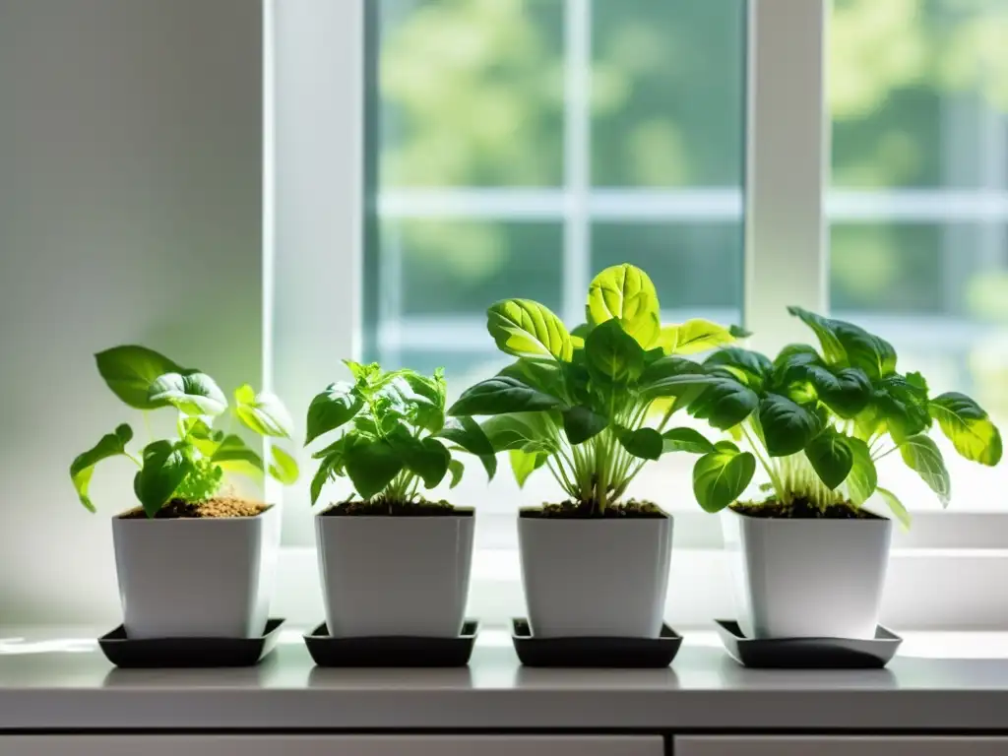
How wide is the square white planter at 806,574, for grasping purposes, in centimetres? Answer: 10.3 cm
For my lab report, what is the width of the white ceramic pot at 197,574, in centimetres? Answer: 10.6 cm
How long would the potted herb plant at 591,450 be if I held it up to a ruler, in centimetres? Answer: 24.7 cm
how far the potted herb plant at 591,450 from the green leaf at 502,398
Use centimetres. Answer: 10.0 cm
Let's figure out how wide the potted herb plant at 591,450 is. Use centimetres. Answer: 16.6 cm
